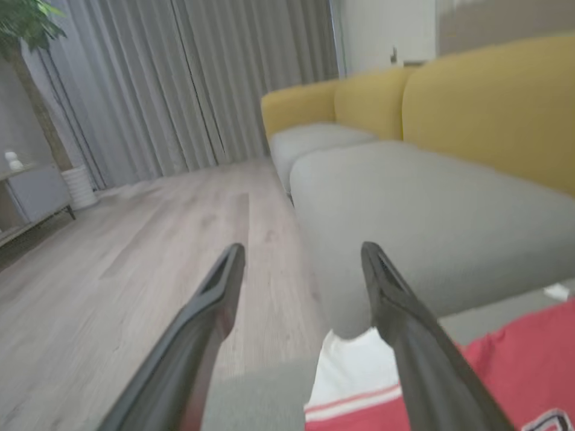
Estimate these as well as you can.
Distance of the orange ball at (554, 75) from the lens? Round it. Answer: Orange ball not visible.
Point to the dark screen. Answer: Can't see any dark screen.
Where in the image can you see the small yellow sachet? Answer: Small yellow sachet not visible.
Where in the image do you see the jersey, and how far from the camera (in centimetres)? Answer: (567, 354), 25 cm
